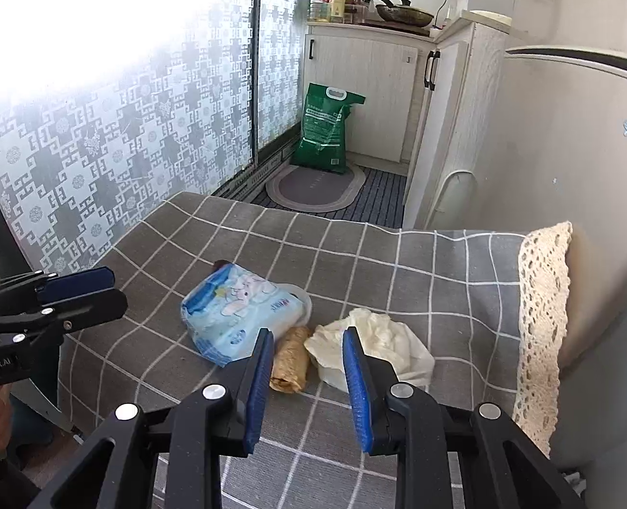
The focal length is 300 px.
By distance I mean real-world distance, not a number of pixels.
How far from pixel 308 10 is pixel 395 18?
1.422 feet

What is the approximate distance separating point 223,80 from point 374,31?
2.522 ft

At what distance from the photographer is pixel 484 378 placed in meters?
0.174

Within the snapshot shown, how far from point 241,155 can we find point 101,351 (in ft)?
3.185

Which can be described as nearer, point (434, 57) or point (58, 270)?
point (58, 270)

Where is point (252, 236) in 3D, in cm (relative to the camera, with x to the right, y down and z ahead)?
(-5.4, -1.6, 25.6)

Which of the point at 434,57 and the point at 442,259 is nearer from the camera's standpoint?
the point at 442,259

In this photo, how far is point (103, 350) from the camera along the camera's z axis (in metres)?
0.148

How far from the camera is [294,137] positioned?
146.3 centimetres

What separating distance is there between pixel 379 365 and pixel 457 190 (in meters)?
0.525

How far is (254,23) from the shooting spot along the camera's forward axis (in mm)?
761

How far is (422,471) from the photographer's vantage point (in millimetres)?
48

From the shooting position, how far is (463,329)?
0.184 meters

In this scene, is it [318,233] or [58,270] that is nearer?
[318,233]

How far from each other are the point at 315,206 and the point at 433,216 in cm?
62.6

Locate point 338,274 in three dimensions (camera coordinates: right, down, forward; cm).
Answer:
(2.0, 1.6, 23.4)

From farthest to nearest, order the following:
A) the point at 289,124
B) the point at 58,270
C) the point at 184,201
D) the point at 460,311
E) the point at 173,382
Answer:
the point at 289,124 > the point at 58,270 > the point at 184,201 > the point at 460,311 > the point at 173,382

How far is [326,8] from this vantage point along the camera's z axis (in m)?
1.038

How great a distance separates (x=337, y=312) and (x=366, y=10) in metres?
1.618

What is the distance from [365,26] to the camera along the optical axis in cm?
101.6

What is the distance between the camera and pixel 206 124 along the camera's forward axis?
2.501 feet

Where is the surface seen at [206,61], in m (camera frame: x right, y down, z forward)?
(-0.290, -0.529, 0.647)

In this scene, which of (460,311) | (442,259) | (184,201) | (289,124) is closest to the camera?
(460,311)
